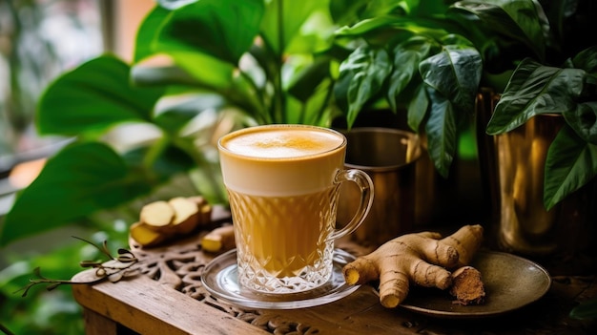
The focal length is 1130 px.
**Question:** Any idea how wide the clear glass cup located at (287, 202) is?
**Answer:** 99 mm

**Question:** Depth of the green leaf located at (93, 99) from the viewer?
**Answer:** 1044 mm

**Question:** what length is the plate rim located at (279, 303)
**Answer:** 112 mm

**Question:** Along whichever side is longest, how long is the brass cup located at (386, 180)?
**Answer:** 92 mm

